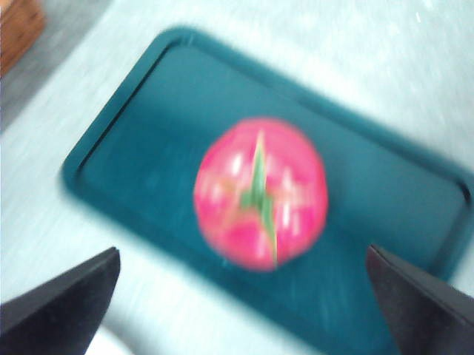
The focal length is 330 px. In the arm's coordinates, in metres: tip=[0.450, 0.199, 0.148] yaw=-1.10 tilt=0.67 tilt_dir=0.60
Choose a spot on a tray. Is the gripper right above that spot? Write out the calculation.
Tray: pixel (148, 156)
Spot straight below the gripper: (253, 262)
Error right in the picture: about -0.079 m
Error up in the picture: about 0.076 m
Picture right, in the arm's axes = (cos(yaw), sin(yaw)) = (cos(-1.10), sin(-1.10)) = (0.454, -0.891)
Picture up, in the arm's axes = (-sin(yaw), cos(yaw)) = (0.891, 0.454)
Move = error right * picture right + error up * picture up = -0.079 * (0.454, -0.891) + 0.076 * (0.891, 0.454) = (0.032, 0.105) m
Target = tip + move = (0.450, 0.199) + (0.032, 0.105) = (0.482, 0.304) m
Length of the move = sqrt(0.032^2 + 0.105^2) = 0.110 m
Lined up (within 0.02 m)? 0.110 >= 0.02, so no
